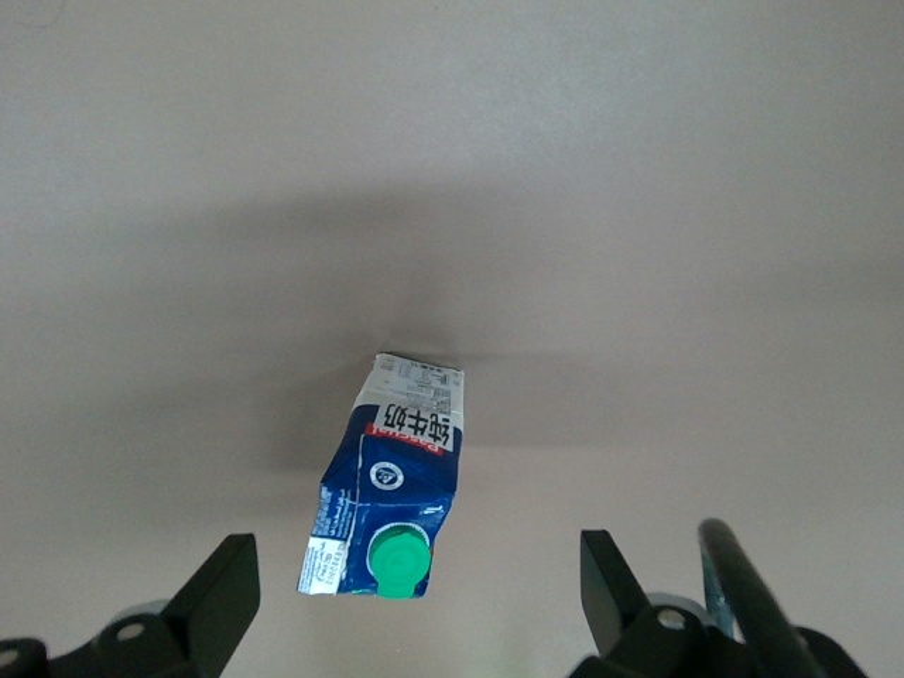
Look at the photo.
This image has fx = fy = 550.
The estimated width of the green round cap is 30 mm.
